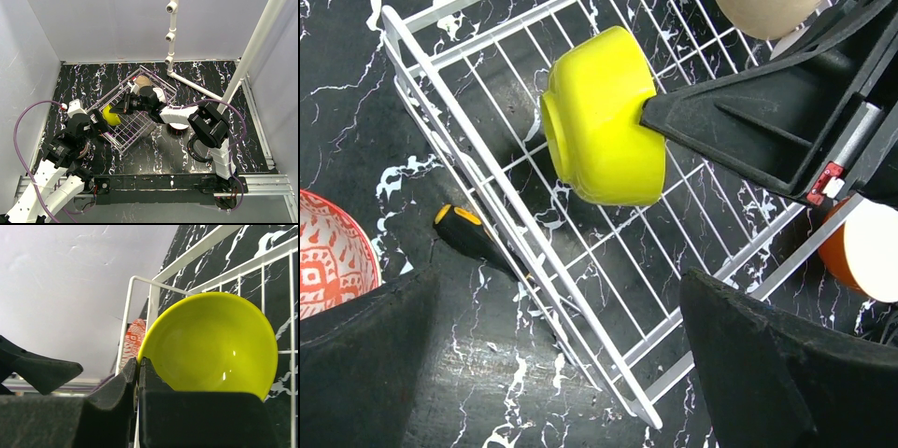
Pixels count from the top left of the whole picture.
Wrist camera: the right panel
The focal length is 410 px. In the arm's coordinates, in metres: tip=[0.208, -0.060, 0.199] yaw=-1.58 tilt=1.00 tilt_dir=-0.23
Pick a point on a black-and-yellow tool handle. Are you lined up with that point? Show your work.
Black-and-yellow tool handle: pixel (465, 228)
Where the gripper would land if lowered vertically: (486, 269)
Error right in the image ≈ -0.019 m
Error up in the image ≈ 0.030 m
Image right, in the arm's axes = (cos(yaw), sin(yaw)) = (cos(-1.58), sin(-1.58)) = (-0.009, -1.000)
Image up, in the arm's axes = (-sin(yaw), cos(yaw)) = (1.000, -0.009)
Move = error right · image right + error up · image up = -0.019 · (-0.009, -1.000) + 0.030 · (1.000, -0.009) = (0.030, 0.019) m
Target = tip + move = (0.208, -0.060) + (0.030, 0.019) = (0.238, -0.041) m
Distance to move = √(0.030² + 0.019²) = 0.036 m
Lined up (within 0.02 m)? 0.036 ≥ 0.02, so no
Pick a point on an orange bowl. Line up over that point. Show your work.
Orange bowl: pixel (877, 248)
Where the gripper would land if lowered vertically: (486, 269)
Error right in the image ≈ 0.403 m
Error up in the image ≈ 0.019 m
Image right, in the arm's axes = (cos(yaw), sin(yaw)) = (cos(-1.58), sin(-1.58)) = (-0.009, -1.000)
Image up, in the arm's axes = (-sin(yaw), cos(yaw)) = (1.000, -0.009)
Move = error right · image right + error up · image up = 0.403 · (-0.009, -1.000) + 0.019 · (1.000, -0.009) = (0.015, -0.403) m
Target = tip + move = (0.208, -0.060) + (0.015, -0.403) = (0.223, -0.463) m
Distance to move = √(0.015² + (-0.403)²) = 0.403 m
Lined up before the move (within 0.02 m)? 0.403 ≥ 0.02, so no
